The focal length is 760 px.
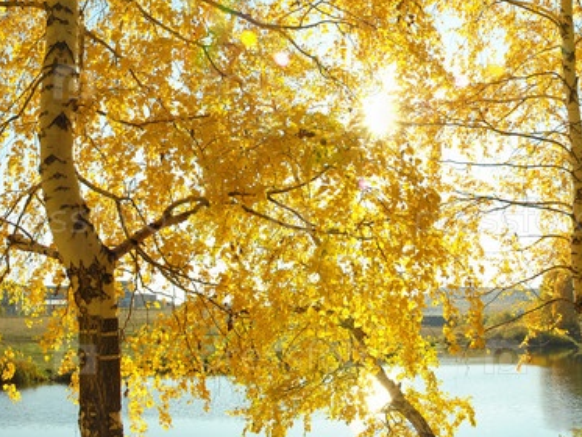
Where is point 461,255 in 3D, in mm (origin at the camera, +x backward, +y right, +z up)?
(-8249, 1880, -403)

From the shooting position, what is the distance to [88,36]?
5542 millimetres

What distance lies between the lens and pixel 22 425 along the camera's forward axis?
25.8m

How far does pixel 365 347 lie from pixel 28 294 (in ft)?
9.45

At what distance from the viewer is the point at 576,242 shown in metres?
8.39

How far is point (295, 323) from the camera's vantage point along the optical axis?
6.55m

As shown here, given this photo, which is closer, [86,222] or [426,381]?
[86,222]

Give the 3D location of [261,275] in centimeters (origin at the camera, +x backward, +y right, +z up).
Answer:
(-581, -21, -42)

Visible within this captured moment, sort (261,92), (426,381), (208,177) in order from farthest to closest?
1. (426,381)
2. (261,92)
3. (208,177)

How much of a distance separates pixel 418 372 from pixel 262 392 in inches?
63.7

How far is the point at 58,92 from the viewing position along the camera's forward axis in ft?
16.4

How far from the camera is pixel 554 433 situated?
2266cm

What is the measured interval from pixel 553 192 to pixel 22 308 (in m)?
6.08

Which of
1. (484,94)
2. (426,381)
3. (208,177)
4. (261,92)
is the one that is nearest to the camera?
(208,177)

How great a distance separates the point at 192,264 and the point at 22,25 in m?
2.68

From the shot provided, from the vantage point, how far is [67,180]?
5.03m

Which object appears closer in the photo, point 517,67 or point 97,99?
point 97,99

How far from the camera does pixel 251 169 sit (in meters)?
4.78

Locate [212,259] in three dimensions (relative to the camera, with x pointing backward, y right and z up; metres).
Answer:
(-5.55, -0.54, -0.29)

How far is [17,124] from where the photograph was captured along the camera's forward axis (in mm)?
6044

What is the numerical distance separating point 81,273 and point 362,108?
2.35m

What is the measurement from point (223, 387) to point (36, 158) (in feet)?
82.8

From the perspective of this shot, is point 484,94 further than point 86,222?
Yes
